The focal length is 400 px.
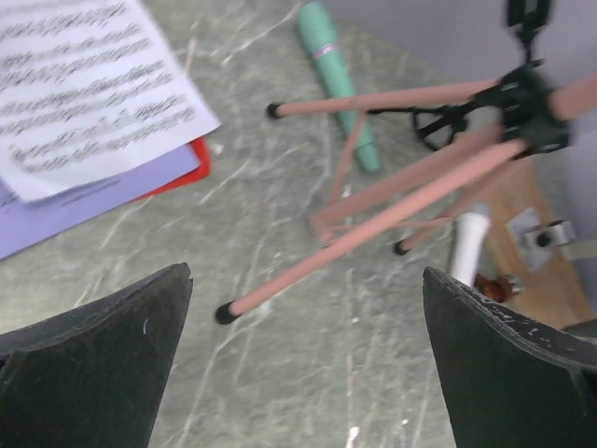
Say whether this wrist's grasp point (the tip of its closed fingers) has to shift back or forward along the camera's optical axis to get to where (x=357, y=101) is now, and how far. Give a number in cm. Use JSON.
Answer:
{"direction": "forward", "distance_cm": 22.2}

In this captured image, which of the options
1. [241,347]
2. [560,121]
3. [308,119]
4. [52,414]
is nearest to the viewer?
[52,414]

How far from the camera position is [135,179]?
401 mm

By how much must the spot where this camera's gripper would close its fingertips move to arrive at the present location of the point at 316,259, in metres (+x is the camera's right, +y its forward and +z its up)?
(0.013, 0.179, -0.011)

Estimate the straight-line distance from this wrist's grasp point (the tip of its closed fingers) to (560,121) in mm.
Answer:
189

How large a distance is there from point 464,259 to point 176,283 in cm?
52.1

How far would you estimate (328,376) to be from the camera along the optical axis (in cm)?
45.5

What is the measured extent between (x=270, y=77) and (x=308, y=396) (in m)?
0.387

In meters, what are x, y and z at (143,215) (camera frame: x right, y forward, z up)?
(-0.150, 0.400, 0.009)

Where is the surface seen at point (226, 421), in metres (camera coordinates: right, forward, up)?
(-0.069, 0.390, -0.190)

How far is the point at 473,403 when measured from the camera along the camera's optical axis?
9.6 centimetres

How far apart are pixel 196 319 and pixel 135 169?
159 millimetres

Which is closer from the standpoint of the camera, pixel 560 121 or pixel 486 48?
pixel 560 121

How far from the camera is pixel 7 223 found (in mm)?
338

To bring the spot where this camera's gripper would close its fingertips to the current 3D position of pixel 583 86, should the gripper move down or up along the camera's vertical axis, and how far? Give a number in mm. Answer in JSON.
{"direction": "up", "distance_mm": 97}

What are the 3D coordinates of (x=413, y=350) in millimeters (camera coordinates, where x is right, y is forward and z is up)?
(154, 526, -168)

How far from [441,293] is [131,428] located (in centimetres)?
9.5

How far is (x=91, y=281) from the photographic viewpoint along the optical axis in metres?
0.364

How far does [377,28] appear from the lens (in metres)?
0.635

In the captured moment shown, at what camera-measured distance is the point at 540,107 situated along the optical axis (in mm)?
230

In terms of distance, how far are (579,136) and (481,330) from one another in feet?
3.428

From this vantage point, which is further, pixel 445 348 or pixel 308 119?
pixel 308 119

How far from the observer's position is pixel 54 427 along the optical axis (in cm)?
7.7

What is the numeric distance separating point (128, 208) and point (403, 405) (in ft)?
1.298

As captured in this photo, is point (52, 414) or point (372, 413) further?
point (372, 413)

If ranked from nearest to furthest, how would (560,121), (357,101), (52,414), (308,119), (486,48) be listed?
(52,414)
(560,121)
(357,101)
(308,119)
(486,48)

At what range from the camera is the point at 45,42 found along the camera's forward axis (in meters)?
0.391
